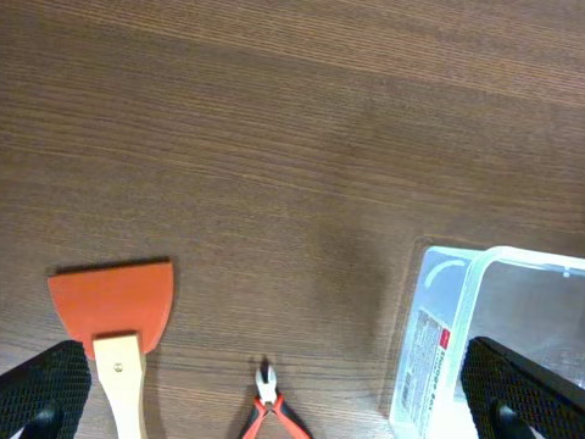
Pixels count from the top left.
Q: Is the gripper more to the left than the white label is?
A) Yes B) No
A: A
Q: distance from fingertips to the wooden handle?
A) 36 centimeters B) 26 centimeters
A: B
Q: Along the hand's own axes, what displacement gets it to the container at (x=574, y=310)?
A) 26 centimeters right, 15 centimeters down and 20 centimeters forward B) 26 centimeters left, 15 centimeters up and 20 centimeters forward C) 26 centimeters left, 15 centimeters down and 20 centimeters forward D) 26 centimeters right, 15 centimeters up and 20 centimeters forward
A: A
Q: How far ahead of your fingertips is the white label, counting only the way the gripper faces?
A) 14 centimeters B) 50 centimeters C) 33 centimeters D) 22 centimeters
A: A
